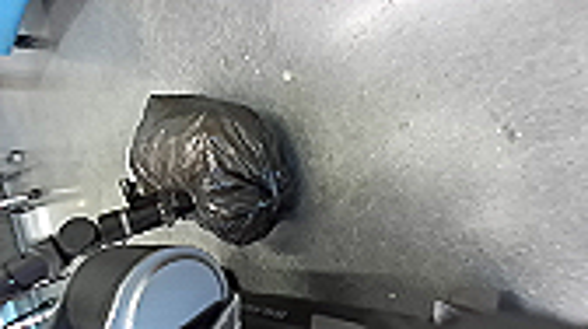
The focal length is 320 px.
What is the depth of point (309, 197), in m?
0.585
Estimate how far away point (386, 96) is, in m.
0.469
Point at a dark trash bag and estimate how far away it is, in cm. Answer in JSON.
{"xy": [208, 148], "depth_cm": 49.2}
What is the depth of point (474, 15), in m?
0.387
